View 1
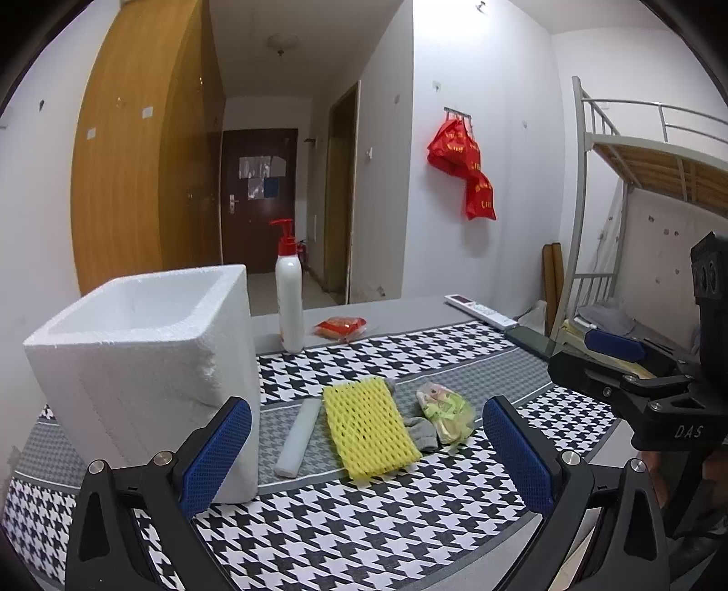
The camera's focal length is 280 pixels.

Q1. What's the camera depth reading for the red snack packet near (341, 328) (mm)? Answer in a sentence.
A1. The red snack packet near (341, 328) is at a depth of 463 millimeters.

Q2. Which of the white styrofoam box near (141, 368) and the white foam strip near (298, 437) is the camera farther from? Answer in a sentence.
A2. Measured from the camera, the farther of the white styrofoam box near (141, 368) and the white foam strip near (298, 437) is the white foam strip.

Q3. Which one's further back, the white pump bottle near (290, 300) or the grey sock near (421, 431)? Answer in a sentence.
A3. Of the white pump bottle near (290, 300) and the grey sock near (421, 431), the one sitting further away is the white pump bottle.

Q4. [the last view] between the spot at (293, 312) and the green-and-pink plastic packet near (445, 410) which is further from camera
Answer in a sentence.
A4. Of the spot at (293, 312) and the green-and-pink plastic packet near (445, 410), the more remote from the camera is the spot at (293, 312).

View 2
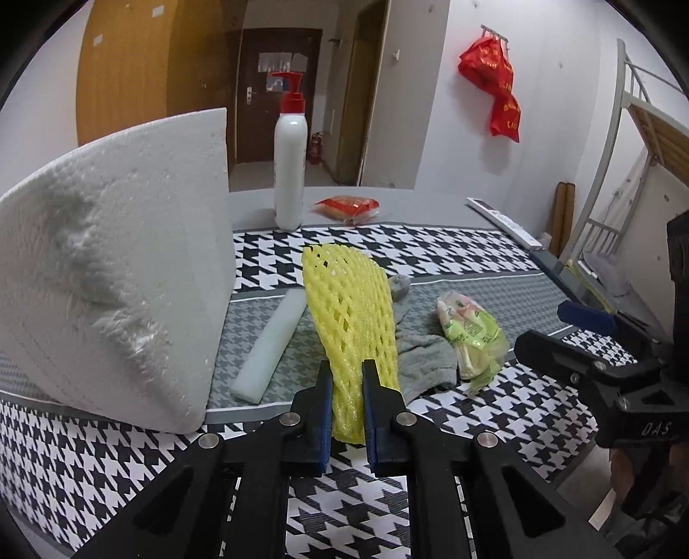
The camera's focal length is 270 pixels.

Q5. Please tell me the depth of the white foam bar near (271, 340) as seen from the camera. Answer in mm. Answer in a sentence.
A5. Along the camera's viewing axis, the white foam bar near (271, 340) is 184 millimeters out.

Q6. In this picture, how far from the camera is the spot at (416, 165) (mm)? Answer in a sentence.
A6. The spot at (416, 165) has a depth from the camera of 1241 millimeters.

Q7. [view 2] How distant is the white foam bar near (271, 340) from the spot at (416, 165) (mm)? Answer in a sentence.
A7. The 3D distance between the spot at (416, 165) and the white foam bar near (271, 340) comes to 1356 millimeters.

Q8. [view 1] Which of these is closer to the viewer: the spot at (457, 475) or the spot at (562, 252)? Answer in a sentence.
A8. Comparing how far the spot at (457, 475) and the spot at (562, 252) are from the camera, the nearer is the spot at (457, 475).

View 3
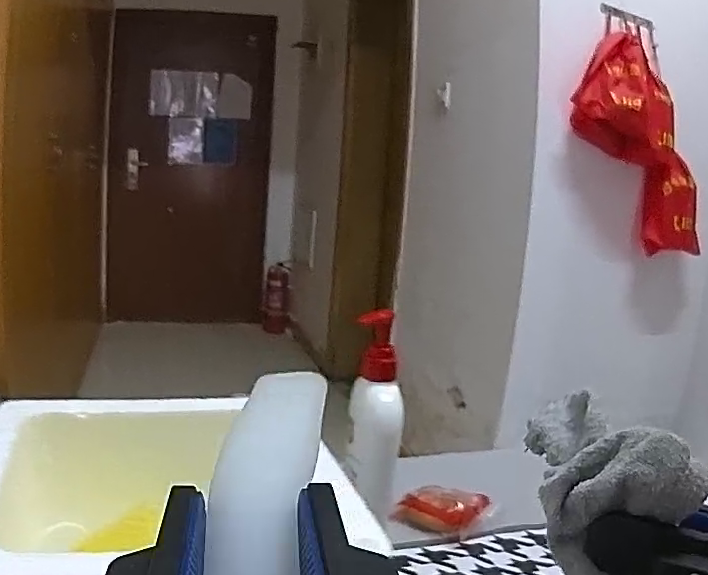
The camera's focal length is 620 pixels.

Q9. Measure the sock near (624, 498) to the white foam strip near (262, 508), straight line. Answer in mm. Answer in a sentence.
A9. The distance from the sock near (624, 498) to the white foam strip near (262, 508) is 109 millimeters.

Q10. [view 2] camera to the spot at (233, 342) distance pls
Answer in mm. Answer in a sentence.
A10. Seen from the camera, the spot at (233, 342) lies at a depth of 190 millimeters.

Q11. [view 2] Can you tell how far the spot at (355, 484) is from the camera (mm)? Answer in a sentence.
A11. Relative to the camera, the spot at (355, 484) sits at a depth of 125 millimeters.

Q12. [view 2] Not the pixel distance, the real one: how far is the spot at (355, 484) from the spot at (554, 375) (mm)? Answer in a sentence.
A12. In the real scene, the spot at (355, 484) and the spot at (554, 375) are separated by 120 millimeters, point to point.

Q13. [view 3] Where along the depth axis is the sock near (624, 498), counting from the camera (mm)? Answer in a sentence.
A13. Relative to the camera, the sock near (624, 498) sits at a depth of 161 millimeters.

